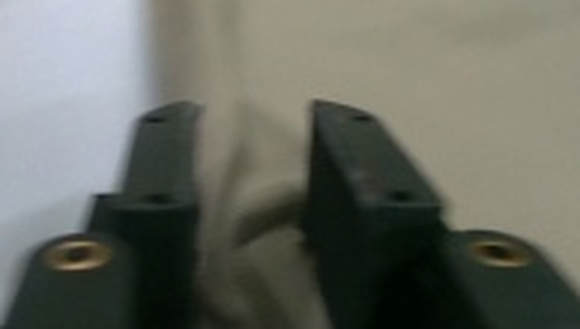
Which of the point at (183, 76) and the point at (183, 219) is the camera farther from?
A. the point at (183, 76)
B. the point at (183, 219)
A. the point at (183, 76)
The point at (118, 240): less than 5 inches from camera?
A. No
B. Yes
B. Yes
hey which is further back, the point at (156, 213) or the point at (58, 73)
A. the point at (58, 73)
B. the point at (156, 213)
A. the point at (58, 73)
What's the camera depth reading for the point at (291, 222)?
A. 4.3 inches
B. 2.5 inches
A. 4.3 inches
